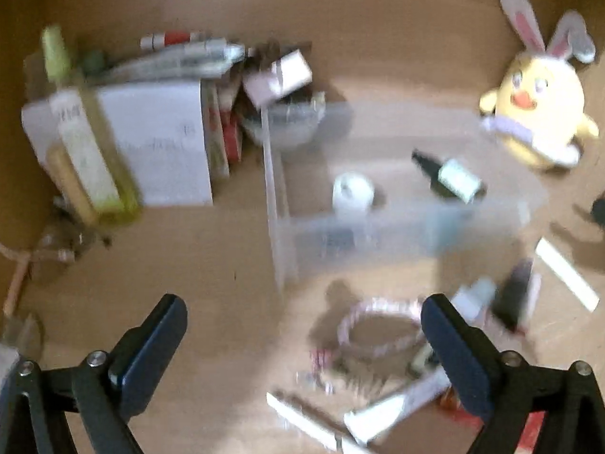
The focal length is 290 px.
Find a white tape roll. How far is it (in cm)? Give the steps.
Position in the image: (352, 192)
Opposite edges: (332, 193), (376, 193)
Span in pixels = 376 − 332 = 44 px
True span ≈ 4.1 cm
Depth = focal length × true span / span in pixels = 290 × 4.1 / 44 = 27.0 cm
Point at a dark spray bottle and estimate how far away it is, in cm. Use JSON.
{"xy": [447, 180], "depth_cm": 27.0}
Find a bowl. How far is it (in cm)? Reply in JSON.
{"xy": [290, 127], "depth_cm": 30.2}
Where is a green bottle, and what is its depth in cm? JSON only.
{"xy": [77, 136], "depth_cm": 19.3}
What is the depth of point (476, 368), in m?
0.062
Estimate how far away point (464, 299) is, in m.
0.184
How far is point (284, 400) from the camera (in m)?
0.168
